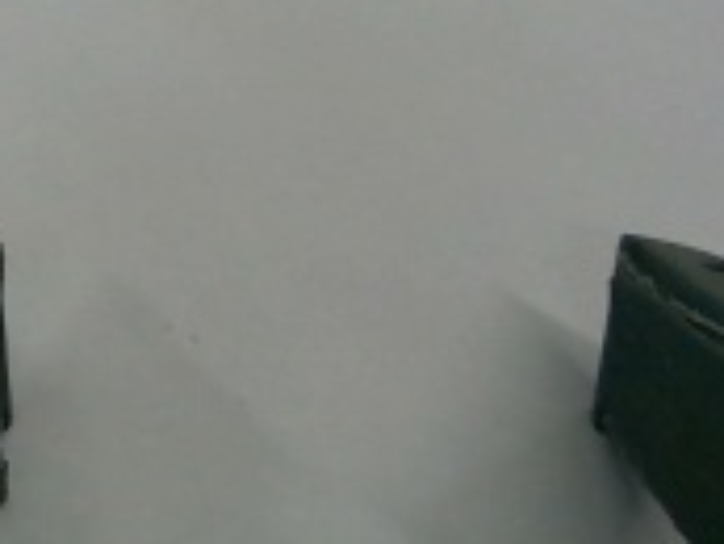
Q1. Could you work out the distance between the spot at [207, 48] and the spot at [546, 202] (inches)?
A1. 2.1 inches

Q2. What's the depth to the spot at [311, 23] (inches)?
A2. 5.3 inches

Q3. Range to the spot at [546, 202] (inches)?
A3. 5.0 inches

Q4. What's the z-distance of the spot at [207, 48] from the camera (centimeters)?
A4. 13.1 centimeters

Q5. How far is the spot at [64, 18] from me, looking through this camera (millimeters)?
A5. 131 millimeters

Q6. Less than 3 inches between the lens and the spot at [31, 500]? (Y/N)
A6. N

